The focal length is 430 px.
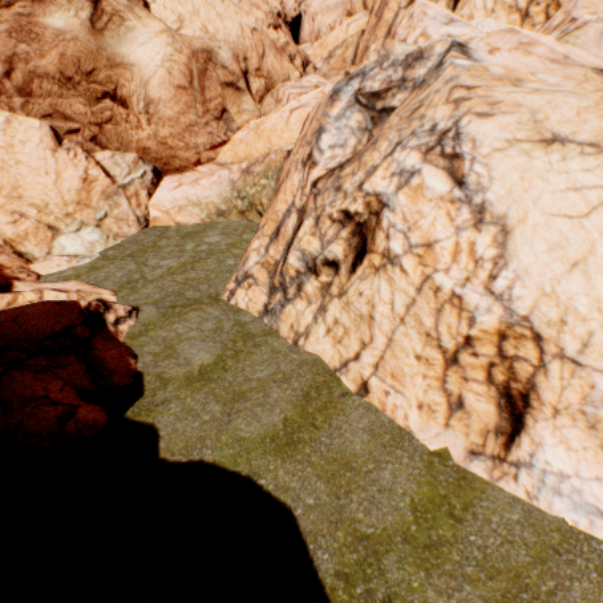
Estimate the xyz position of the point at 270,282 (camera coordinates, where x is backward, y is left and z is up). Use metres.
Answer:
(-12.90, 1.01, 0.60)

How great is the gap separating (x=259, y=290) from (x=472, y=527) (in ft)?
27.0

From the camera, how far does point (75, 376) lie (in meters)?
10.5

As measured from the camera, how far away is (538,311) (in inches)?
300

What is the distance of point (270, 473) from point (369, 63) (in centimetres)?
1270

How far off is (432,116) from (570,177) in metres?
2.86

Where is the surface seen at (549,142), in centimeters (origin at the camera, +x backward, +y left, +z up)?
(-823, -454, 295)

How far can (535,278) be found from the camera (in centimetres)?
764

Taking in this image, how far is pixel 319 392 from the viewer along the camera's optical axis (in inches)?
402

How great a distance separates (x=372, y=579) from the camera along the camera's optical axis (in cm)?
671

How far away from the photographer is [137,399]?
10.1m

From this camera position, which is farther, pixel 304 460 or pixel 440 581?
pixel 304 460

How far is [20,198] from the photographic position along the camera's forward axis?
1820 cm

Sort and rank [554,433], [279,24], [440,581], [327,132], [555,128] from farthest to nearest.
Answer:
[279,24] > [327,132] > [555,128] > [554,433] > [440,581]

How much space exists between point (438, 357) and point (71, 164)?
63.1 ft

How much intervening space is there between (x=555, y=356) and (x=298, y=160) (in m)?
8.70

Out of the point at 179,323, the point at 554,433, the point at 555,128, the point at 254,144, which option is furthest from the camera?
the point at 254,144

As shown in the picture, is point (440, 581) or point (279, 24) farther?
point (279, 24)

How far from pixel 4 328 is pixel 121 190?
11.8 m

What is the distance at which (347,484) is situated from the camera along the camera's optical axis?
317 inches

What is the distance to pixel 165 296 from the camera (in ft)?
47.9

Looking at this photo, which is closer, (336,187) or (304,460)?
(304,460)

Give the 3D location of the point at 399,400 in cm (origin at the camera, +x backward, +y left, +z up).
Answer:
(-942, -205, -212)
